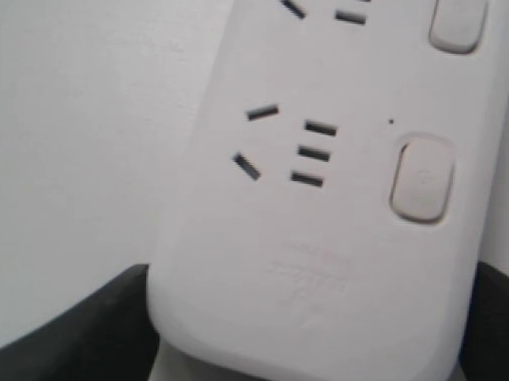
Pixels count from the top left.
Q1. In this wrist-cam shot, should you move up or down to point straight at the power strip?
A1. up

